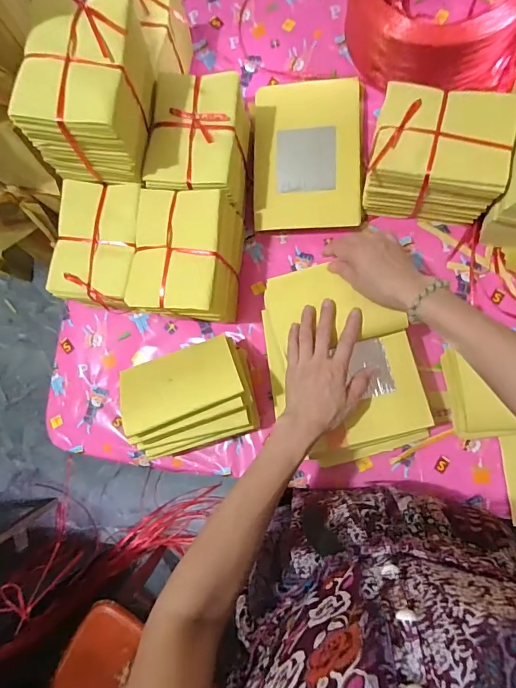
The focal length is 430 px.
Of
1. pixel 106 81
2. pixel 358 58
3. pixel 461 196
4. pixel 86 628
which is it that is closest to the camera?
pixel 106 81

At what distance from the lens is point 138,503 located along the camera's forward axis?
4.617 feet

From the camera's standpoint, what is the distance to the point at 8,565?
4.029ft

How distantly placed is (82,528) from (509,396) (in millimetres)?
1467

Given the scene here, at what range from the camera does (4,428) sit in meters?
1.50

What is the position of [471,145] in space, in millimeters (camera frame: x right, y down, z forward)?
(259, -242, 518)

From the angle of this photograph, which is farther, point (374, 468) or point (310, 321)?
point (374, 468)

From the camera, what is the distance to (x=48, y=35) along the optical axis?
485mm

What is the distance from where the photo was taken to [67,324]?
71.1 cm

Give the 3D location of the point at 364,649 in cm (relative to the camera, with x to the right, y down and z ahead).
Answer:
(5.9, 17.0, 23.6)

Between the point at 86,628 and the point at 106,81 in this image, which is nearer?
the point at 106,81

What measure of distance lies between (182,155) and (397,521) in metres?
0.52

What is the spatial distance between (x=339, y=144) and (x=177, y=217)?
281 mm

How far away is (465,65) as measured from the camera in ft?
2.01

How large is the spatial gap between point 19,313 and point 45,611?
97.5 centimetres

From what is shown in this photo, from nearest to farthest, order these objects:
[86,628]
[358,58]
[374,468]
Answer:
[374,468], [358,58], [86,628]

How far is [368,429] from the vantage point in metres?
0.54

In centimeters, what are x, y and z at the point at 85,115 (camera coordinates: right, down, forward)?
(-19.4, -25.7, 47.7)

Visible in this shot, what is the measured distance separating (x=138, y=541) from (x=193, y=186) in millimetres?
1191

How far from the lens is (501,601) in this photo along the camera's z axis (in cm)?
25.6

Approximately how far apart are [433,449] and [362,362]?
17.4 cm

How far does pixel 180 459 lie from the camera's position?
26.24 inches

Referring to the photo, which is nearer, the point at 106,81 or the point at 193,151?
the point at 106,81
